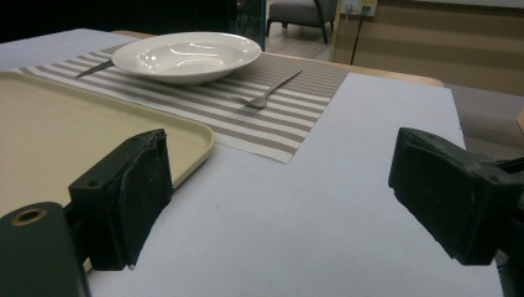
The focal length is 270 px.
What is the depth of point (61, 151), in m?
0.246
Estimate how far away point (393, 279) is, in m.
0.155
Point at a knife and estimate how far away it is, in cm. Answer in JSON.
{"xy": [100, 66], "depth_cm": 43.6}
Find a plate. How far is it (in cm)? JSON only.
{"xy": [192, 58], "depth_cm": 45.2}
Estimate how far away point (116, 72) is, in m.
0.418
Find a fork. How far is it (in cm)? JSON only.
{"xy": [258, 103], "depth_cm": 33.3}
